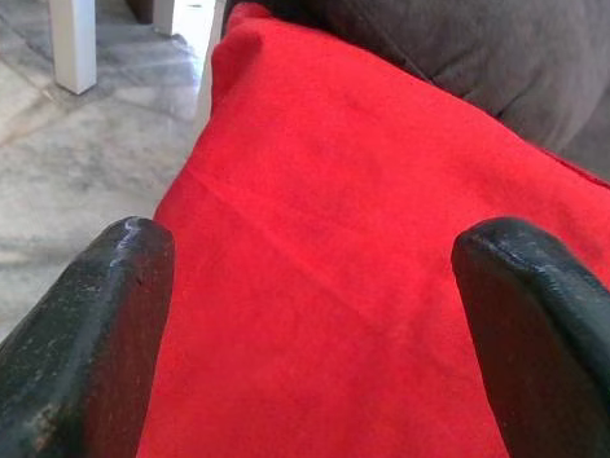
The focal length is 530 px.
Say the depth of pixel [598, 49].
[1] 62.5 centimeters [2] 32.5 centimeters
2
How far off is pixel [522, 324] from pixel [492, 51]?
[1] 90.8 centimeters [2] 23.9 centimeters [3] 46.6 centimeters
2
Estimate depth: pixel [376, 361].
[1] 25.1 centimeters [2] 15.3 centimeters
1
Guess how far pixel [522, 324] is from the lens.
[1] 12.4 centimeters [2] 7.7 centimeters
2
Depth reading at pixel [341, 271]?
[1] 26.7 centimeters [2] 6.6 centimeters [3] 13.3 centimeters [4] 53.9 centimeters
1
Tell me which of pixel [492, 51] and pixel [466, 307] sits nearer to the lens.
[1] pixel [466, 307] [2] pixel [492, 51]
1
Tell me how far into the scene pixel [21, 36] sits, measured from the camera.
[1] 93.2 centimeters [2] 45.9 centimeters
1
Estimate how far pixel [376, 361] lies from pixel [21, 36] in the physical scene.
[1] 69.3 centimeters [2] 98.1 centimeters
2
